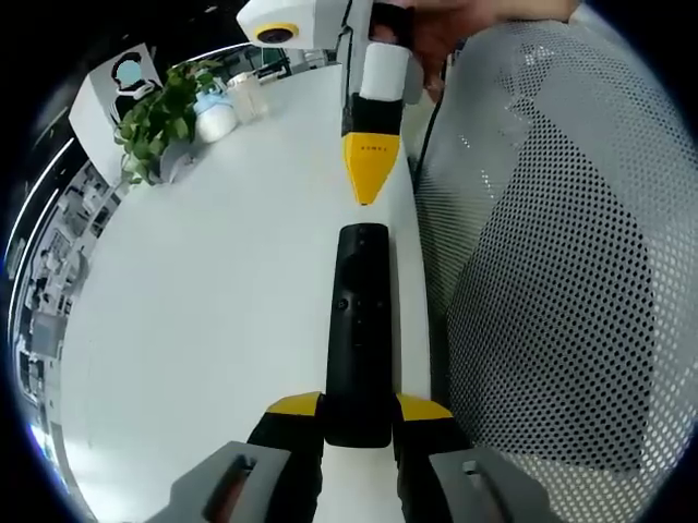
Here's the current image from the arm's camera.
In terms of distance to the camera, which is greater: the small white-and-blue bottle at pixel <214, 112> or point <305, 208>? small white-and-blue bottle at pixel <214, 112>
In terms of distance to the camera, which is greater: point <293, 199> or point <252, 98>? point <252, 98>
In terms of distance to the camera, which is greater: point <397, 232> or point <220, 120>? point <220, 120>
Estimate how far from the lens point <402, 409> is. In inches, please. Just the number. 3.4
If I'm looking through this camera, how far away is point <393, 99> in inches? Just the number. 3.4
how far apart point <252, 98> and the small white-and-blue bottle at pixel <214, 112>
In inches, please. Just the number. 4.1
